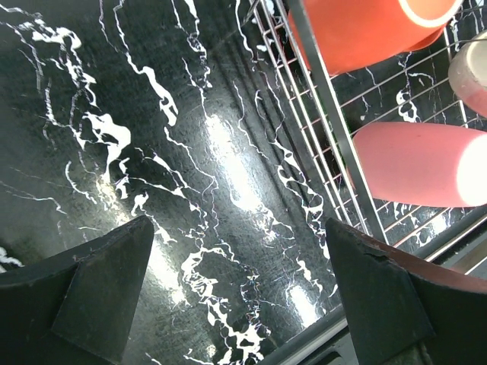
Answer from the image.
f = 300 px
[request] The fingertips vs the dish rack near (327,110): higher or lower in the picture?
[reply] lower
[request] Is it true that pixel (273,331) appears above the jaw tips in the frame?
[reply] no
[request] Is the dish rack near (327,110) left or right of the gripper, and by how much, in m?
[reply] 0.055 m to the right
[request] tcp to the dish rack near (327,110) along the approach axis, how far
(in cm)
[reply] 7.8 cm
